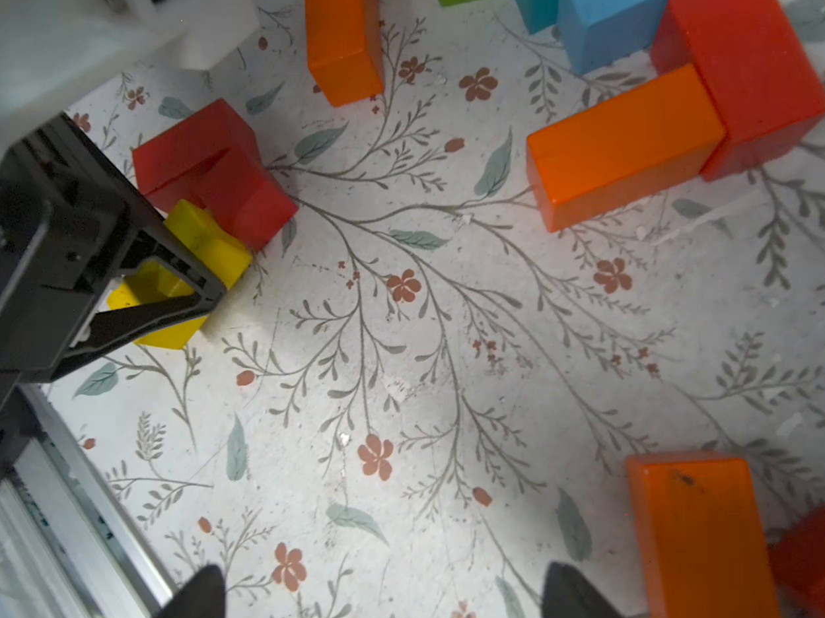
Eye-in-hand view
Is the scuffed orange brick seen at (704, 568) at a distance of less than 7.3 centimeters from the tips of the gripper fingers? no
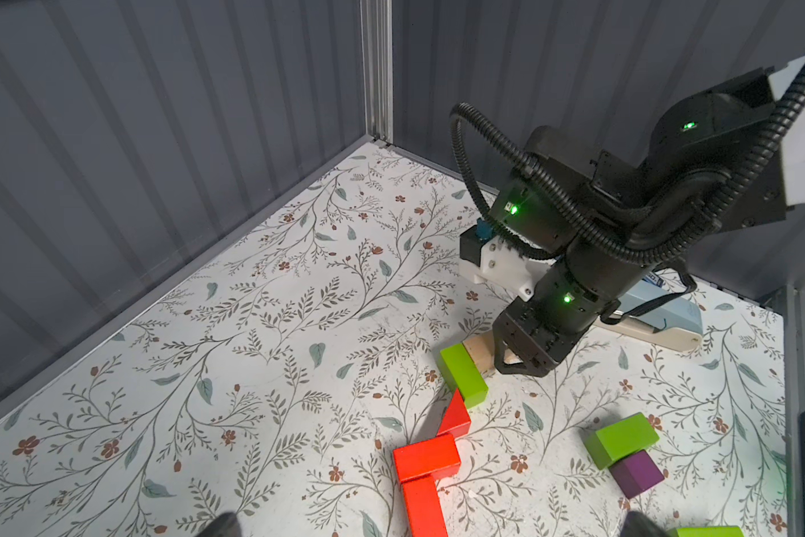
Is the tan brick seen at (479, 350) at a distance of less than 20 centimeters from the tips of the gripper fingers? no
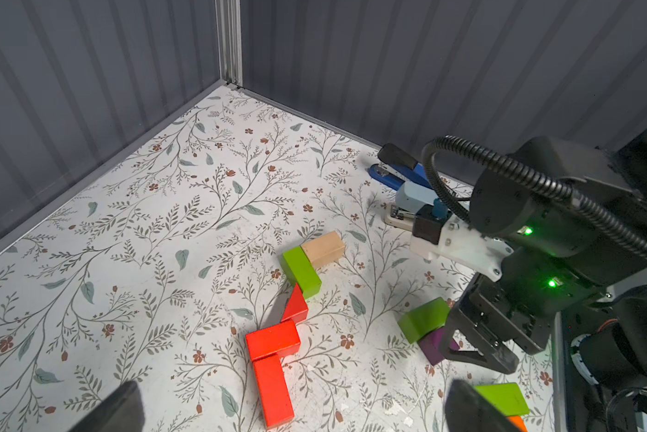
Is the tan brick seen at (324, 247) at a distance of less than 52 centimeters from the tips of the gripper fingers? yes
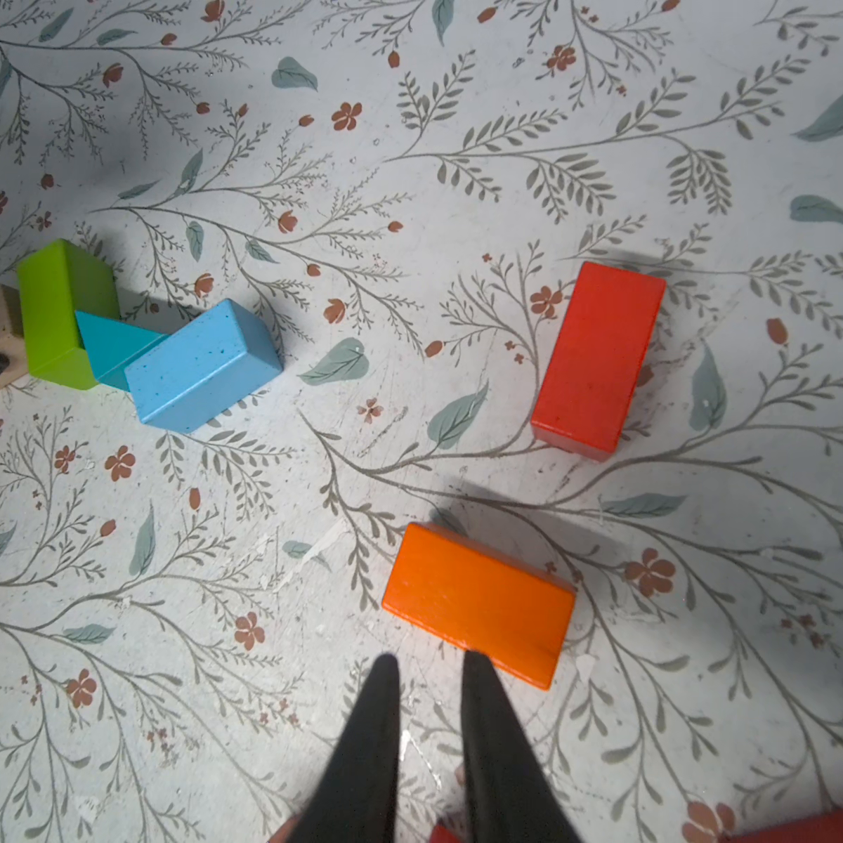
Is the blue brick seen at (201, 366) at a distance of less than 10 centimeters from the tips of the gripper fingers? no
